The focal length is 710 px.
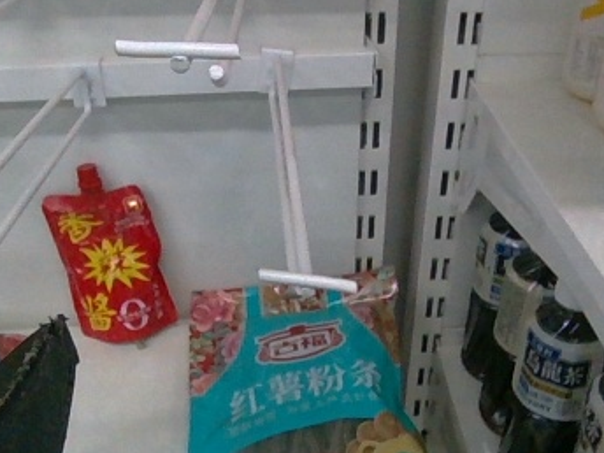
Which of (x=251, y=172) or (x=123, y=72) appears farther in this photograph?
(x=251, y=172)

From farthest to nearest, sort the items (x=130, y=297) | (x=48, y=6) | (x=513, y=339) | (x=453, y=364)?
(x=453, y=364), (x=130, y=297), (x=513, y=339), (x=48, y=6)

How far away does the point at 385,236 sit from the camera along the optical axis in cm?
72.9

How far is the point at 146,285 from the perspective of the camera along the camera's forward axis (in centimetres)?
65.6

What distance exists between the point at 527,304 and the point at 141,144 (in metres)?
0.343

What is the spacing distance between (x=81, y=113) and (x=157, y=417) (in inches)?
10.35

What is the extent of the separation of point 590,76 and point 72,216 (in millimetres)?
445

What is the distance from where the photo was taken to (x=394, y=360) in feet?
2.000

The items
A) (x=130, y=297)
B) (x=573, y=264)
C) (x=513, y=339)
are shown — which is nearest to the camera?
(x=573, y=264)

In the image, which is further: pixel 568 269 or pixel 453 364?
pixel 453 364

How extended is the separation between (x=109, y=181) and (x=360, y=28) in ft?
0.834

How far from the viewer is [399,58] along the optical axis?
62.4 cm

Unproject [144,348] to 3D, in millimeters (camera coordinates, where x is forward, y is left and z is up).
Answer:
(670, 149, -115)

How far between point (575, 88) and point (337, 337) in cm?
28.3

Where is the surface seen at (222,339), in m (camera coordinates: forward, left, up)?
(0.650, 0.074, -0.103)

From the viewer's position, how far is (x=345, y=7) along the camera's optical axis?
21.81 inches

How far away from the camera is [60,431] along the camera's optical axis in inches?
3.76

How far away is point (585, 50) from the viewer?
1.732 feet

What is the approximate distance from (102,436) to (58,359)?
1.739 ft

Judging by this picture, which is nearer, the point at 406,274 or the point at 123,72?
the point at 123,72

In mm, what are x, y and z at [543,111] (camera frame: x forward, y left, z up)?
(542, -186, 89)

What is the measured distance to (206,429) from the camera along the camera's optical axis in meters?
0.565

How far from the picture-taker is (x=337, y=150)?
628mm
